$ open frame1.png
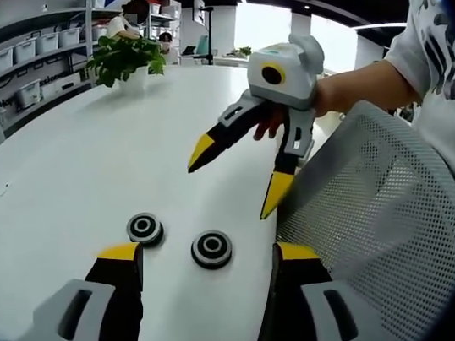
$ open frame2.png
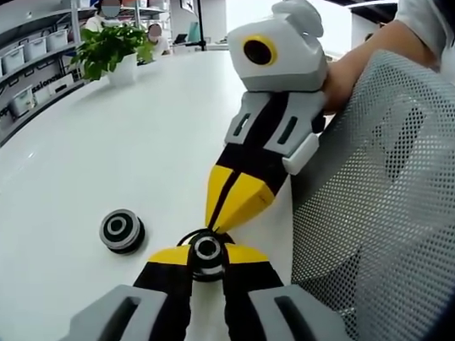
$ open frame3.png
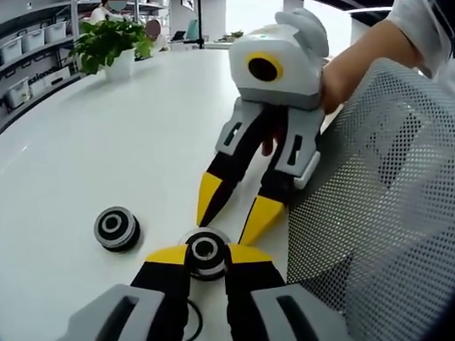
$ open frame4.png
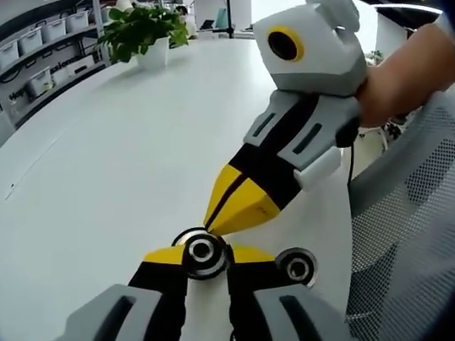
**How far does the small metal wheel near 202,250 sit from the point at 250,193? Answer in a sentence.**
The point at 250,193 and the small metal wheel near 202,250 are 63 millimetres apart.

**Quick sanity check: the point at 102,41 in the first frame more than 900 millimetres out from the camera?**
no

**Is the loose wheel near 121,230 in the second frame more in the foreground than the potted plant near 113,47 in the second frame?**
yes

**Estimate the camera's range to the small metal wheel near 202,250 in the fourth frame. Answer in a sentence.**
The small metal wheel near 202,250 in the fourth frame appears at a camera distance of 129 millimetres.

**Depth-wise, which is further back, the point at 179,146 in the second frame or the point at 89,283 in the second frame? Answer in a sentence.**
Between the point at 179,146 in the second frame and the point at 89,283 in the second frame, the object deeper in the scene is the point at 179,146 in the second frame.

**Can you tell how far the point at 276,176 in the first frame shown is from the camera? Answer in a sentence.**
Looking through the camera, the point at 276,176 in the first frame shown is about 171 millimetres away.

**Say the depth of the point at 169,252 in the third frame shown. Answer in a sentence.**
The point at 169,252 in the third frame shown is at a depth of 93 millimetres.

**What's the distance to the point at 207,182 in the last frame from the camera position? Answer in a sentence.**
The picture puts the point at 207,182 in the last frame at a depth of 204 millimetres.

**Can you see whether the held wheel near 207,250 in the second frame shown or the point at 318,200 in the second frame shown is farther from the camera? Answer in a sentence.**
Measured from the camera, the farther of the held wheel near 207,250 in the second frame shown and the point at 318,200 in the second frame shown is the point at 318,200 in the second frame shown.

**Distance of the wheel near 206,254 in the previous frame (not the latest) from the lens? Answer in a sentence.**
From the lens, the wheel near 206,254 in the previous frame (not the latest) is about 121 millimetres away.

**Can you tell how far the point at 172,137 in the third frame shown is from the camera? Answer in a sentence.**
The point at 172,137 in the third frame shown is at a depth of 260 millimetres.

